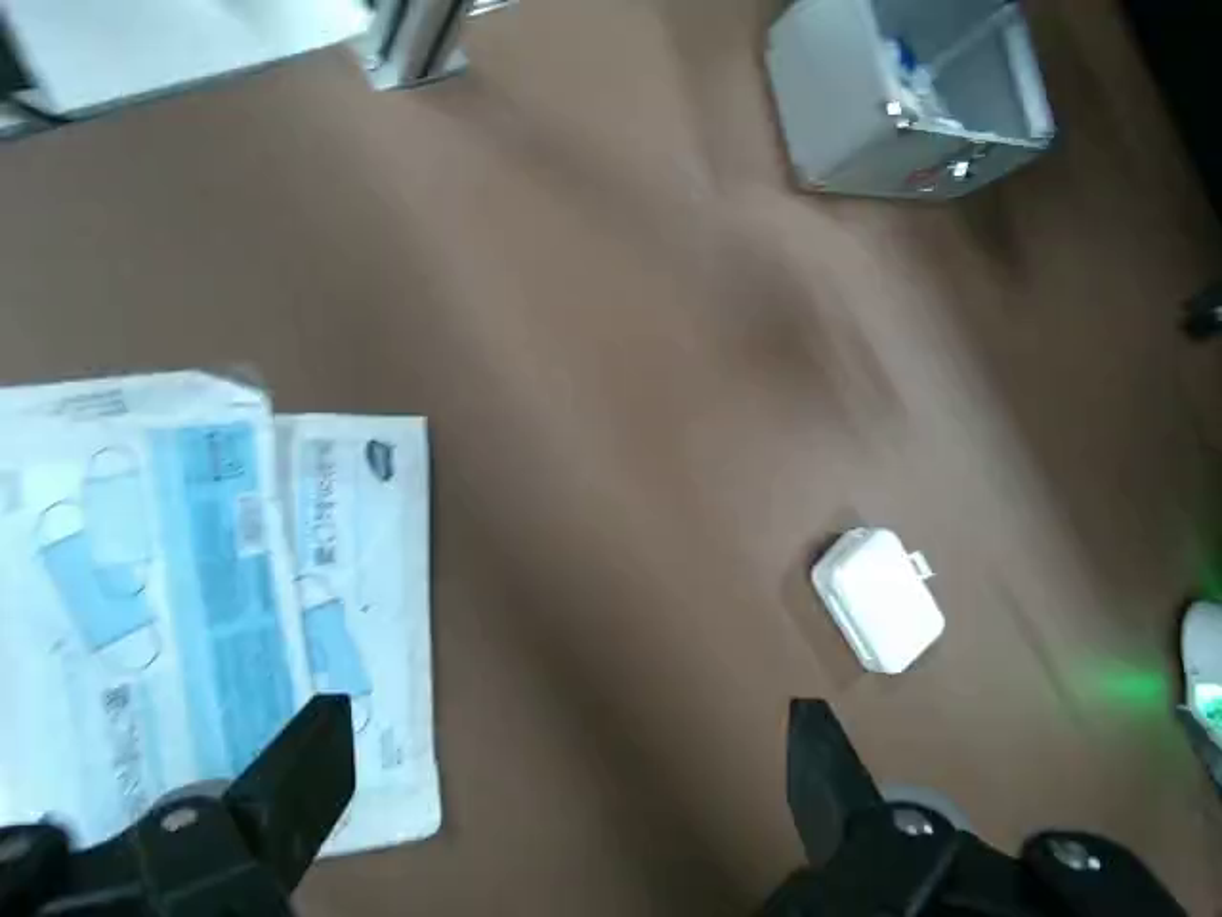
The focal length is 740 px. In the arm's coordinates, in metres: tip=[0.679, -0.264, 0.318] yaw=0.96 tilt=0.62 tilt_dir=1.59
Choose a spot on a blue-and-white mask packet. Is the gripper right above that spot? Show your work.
Blue-and-white mask packet: pixel (212, 574)
Going straight down, the gripper lands at: (342, 664)
Offset right in the image ≈ -0.069 m
Offset up in the image ≈ 0.047 m
Image right, in the arm's axes = (cos(yaw), sin(yaw)) = (cos(0.96), sin(0.96)) = (0.574, 0.819)
Image up, in the arm's axes = (-sin(yaw), cos(yaw)) = (-0.819, 0.574)
Move = offset right × image right + offset up × image up = -0.069 × (0.574, 0.819) + 0.047 × (-0.819, 0.574) = (-0.078, -0.030) m
Goal = tip + move = (0.679, -0.264) + (-0.078, -0.030) = (0.601, -0.294) m
Distance to move = √((-0.078)² + (-0.030)²) = 0.084 m
Lined up (within 0.02 m)? 0.084 ≥ 0.02, so no
